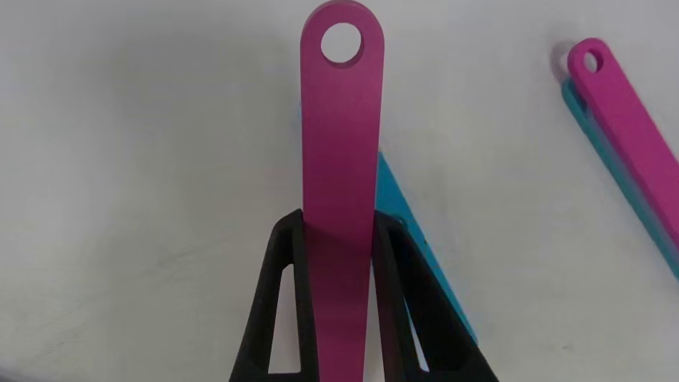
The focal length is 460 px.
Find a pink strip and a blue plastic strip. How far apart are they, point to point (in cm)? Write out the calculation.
Pink strip: at (340, 85), depth ≈ 10.3 cm
Blue plastic strip: at (575, 103), depth ≈ 19.2 cm
Difference in the image plane ≈ 10.8 cm
Depth difference = 19.2 − 10.3 = 8.9 cm
Total distance = √(difference in the image plane² + depth difference²) = √(10.8² + 8.9²) = 14.0 cm
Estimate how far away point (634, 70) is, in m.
0.204
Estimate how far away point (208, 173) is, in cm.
16.4
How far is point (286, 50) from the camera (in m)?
0.172
